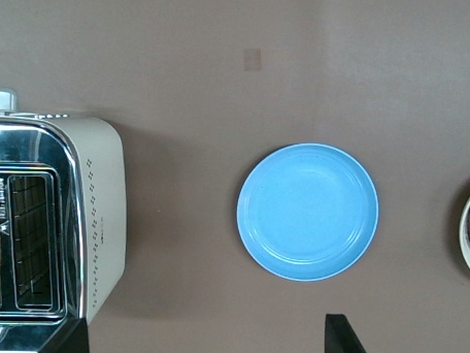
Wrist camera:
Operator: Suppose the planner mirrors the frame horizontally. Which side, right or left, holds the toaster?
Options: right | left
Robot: right
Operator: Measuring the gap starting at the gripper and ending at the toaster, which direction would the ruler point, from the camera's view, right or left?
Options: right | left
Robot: left
